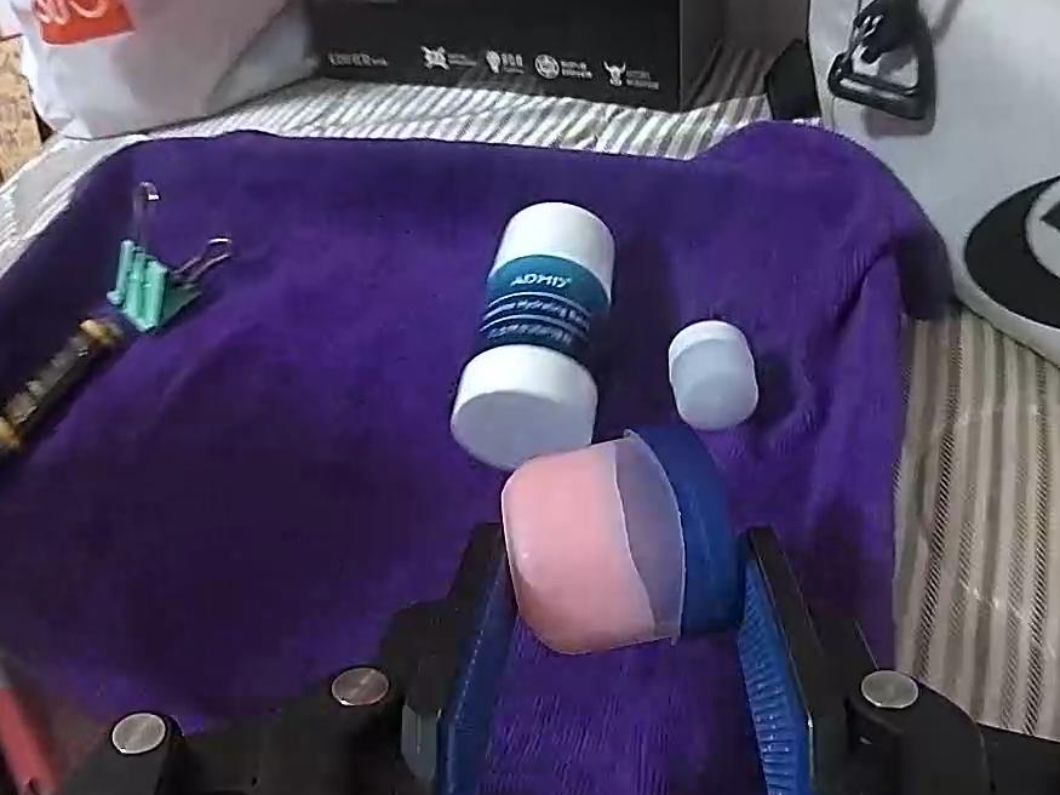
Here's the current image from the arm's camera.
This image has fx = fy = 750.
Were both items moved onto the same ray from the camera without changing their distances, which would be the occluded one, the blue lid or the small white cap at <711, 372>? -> the small white cap
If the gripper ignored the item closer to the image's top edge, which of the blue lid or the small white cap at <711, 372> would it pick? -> the blue lid
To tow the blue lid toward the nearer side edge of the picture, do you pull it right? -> yes
